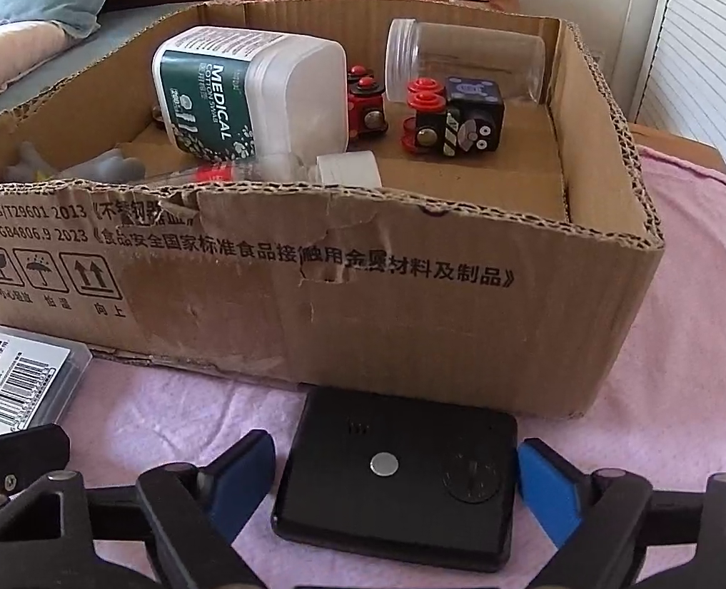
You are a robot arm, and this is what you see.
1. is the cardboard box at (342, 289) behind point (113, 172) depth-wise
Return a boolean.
false
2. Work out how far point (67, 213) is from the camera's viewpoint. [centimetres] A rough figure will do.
14 centimetres
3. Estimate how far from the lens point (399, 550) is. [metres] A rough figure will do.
0.13 metres
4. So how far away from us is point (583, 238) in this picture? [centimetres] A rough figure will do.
11 centimetres
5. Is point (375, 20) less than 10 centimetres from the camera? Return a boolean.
false
